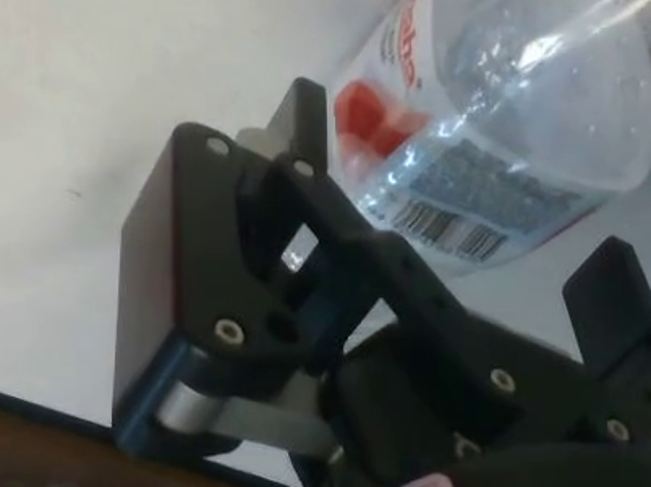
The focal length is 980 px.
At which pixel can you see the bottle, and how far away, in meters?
(546, 71), 0.200 meters

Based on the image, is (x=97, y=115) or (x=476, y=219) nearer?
(x=476, y=219)

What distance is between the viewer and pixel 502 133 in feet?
0.689

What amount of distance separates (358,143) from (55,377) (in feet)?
1.276

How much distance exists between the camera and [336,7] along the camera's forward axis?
0.900ft

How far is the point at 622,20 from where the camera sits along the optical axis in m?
0.192

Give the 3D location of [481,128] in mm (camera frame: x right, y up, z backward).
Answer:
(33, 24, -211)

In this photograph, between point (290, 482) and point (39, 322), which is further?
point (290, 482)

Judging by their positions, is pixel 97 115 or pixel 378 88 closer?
pixel 378 88

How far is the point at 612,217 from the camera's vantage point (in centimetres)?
33.7

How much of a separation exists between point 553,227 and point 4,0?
0.173 m

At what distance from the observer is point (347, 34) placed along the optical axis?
0.928 feet

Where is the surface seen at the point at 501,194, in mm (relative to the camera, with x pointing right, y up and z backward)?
(41, 11, -229)

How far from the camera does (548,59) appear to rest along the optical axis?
0.198 metres

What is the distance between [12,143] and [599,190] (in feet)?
0.741

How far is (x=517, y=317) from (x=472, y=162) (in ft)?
0.662

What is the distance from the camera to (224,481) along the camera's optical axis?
0.900m

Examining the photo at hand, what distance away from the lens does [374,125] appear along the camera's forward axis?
0.775 feet
